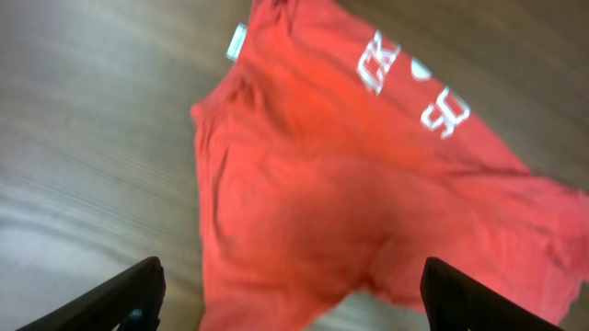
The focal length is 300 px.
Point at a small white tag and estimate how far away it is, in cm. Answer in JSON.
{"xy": [240, 33], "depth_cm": 32.6}
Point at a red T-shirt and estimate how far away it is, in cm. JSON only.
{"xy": [361, 179], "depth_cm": 38.6}
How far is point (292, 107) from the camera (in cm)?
35.2
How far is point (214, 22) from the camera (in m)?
0.32
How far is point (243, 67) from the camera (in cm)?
33.3
